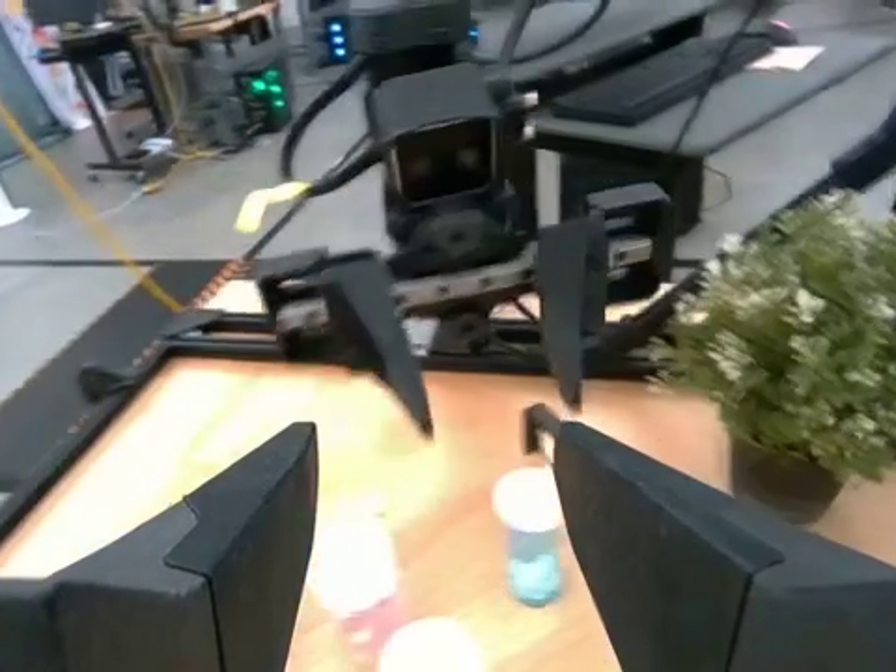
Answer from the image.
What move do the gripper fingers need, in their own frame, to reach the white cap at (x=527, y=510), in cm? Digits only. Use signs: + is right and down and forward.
(4.5, 8.7, 10.2)
